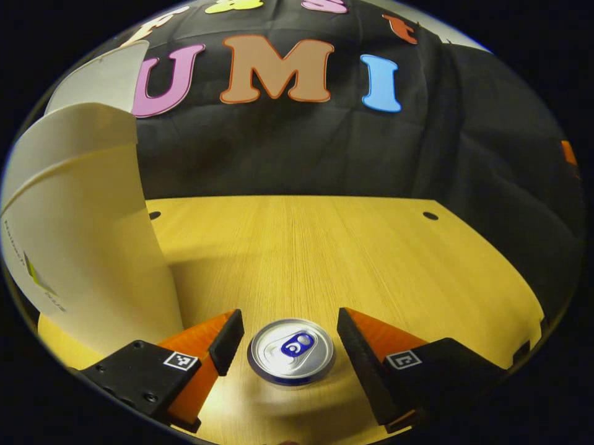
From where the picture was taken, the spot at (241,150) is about 56.0 centimeters away.
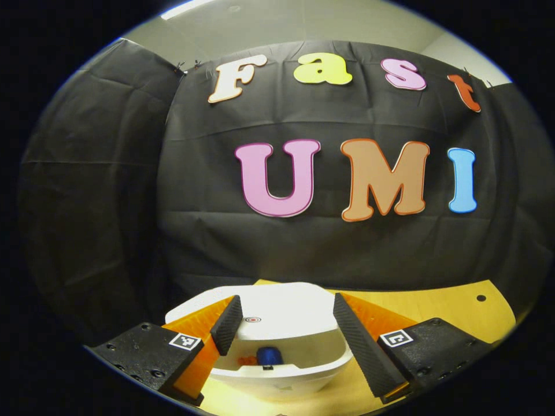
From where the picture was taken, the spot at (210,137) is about 68.5 centimeters away.
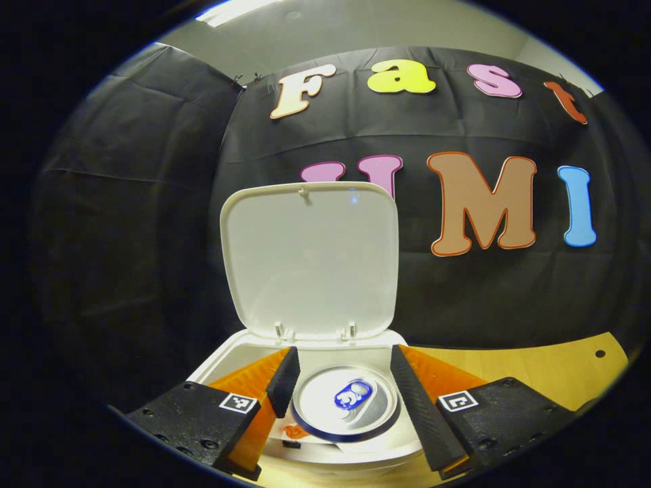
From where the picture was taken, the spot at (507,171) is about 38.5 centimeters away.
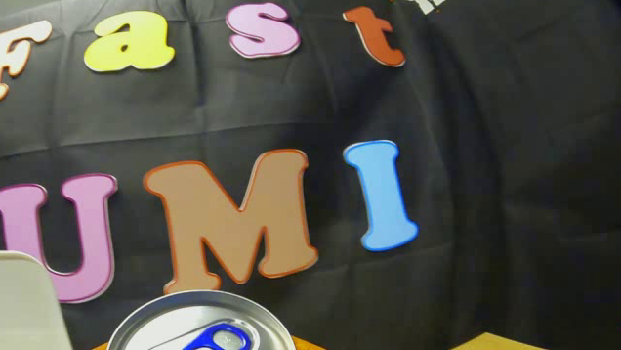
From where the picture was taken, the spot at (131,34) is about 62.3 centimeters away.
